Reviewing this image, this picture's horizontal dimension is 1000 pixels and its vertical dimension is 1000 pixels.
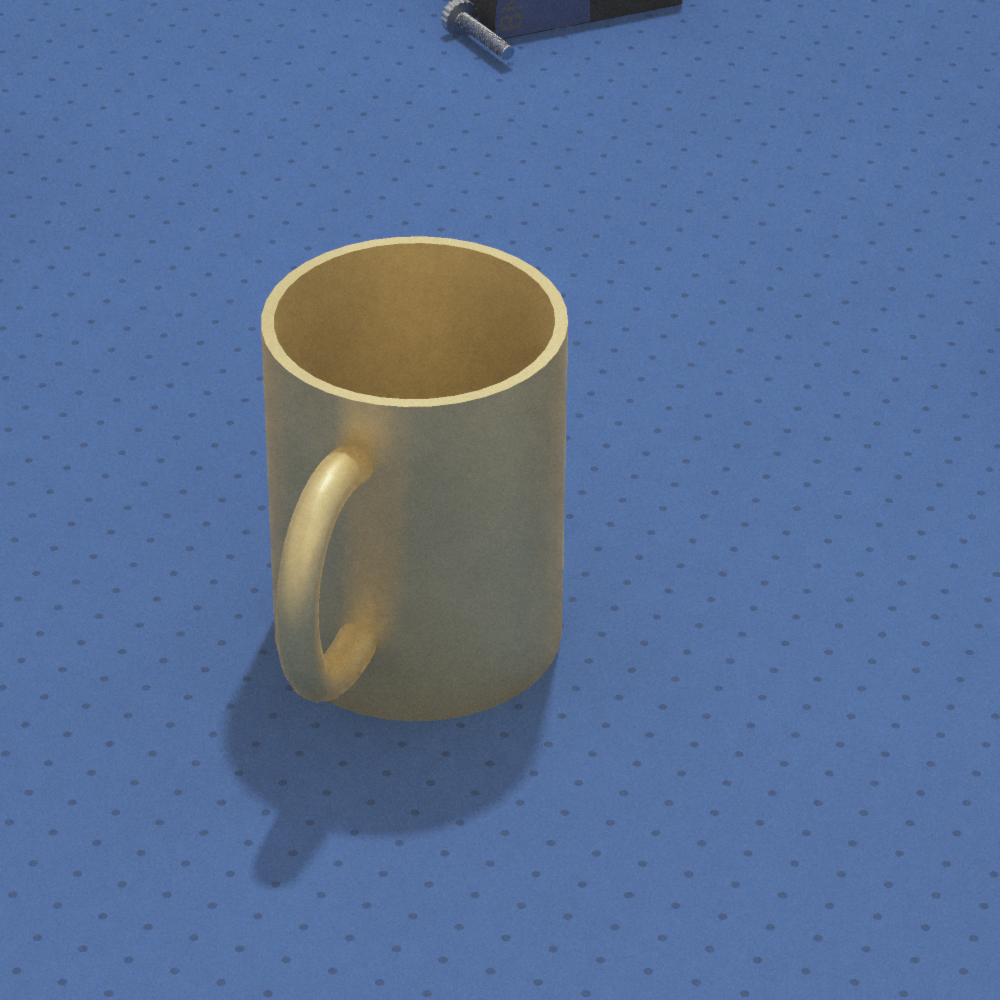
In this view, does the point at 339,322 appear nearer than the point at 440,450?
No

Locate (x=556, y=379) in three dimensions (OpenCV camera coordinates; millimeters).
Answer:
(13, -28, 808)

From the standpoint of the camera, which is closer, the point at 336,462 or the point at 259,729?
the point at 336,462

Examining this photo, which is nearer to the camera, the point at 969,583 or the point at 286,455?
the point at 286,455

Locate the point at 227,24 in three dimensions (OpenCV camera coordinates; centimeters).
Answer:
(-8.8, -15.4, 112.0)

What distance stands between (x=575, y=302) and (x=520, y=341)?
0.148 metres

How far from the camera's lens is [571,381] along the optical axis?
95.8cm

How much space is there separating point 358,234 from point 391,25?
4.99 inches

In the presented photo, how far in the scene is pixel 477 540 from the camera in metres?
0.813

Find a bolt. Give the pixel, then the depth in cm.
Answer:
(467, 22), 110.7 cm

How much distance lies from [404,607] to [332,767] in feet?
0.141

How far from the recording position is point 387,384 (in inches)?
34.05

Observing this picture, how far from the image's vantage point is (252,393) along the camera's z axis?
95.3 centimetres

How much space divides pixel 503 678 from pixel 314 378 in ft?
0.316

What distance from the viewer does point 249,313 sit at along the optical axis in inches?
38.77

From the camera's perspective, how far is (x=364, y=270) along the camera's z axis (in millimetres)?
843

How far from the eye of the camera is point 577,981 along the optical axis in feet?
2.527

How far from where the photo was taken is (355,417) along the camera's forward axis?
0.790 metres
